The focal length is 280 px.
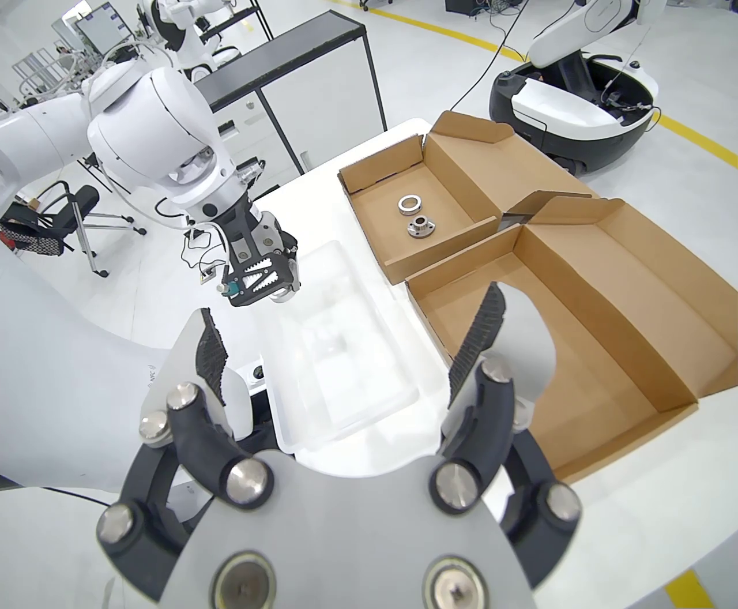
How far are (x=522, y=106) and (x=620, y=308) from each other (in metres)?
1.390

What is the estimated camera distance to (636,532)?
10.84 inches

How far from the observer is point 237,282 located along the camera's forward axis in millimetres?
282

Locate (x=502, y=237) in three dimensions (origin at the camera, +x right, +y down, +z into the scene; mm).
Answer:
(243, -95, 459)

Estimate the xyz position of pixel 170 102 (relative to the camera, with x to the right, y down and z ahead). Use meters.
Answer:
(-0.161, -0.164, 0.228)

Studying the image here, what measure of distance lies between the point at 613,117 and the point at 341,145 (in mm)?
1203

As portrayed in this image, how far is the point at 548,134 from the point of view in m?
1.262

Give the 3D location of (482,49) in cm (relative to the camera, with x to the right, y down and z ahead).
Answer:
(108.8, -211.4, 225.7)

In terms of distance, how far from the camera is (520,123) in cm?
133.9

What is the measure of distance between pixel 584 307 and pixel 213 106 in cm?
109.5

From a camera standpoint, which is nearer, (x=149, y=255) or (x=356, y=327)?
(x=356, y=327)

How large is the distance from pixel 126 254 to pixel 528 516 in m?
3.051

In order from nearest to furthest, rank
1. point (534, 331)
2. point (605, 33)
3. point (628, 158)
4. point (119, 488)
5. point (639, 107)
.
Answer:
point (534, 331) < point (119, 488) < point (605, 33) < point (639, 107) < point (628, 158)

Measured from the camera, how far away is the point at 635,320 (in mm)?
330

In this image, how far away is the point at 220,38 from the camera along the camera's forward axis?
3463 mm

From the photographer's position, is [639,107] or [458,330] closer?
[458,330]

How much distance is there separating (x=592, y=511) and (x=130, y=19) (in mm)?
6264

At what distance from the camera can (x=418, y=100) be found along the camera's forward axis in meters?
2.157

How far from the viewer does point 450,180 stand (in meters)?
0.598

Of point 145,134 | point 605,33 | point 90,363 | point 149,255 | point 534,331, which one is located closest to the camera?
point 534,331

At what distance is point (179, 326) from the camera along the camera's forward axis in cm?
169.9

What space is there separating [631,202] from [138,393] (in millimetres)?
1910

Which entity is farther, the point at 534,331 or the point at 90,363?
the point at 90,363
